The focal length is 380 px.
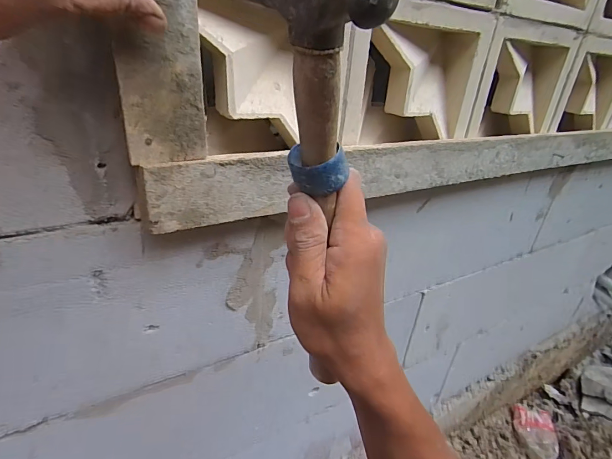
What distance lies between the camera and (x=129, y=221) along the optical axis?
33.9cm

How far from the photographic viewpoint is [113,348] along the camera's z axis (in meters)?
0.391

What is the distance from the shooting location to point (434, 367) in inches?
29.95

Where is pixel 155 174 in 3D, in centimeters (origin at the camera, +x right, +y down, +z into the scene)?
(-11.4, -4.2, 30.4)

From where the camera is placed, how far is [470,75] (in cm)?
44.9

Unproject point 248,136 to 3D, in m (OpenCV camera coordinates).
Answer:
(-0.055, -0.092, 0.384)

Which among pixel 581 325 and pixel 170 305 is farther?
pixel 581 325

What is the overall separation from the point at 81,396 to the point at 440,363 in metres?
0.638

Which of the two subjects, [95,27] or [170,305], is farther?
[170,305]

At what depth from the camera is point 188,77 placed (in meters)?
0.289

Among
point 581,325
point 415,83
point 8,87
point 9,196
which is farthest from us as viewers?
point 581,325

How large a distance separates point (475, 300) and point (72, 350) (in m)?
0.641

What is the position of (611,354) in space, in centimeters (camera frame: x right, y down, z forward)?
(106.1, 43.5, 124.9)

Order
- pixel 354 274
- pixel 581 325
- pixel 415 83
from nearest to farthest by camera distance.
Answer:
pixel 354 274, pixel 415 83, pixel 581 325

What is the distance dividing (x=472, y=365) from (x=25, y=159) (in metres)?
0.892

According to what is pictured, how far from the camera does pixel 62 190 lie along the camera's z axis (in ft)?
0.997

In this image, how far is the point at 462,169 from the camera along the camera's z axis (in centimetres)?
47.6

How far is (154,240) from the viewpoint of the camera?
0.357 metres

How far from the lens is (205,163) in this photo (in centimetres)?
31.9

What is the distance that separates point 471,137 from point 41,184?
46.5 centimetres

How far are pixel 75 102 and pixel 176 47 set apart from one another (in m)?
0.081

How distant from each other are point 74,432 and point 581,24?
3.061 ft

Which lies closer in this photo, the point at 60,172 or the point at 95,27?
the point at 95,27
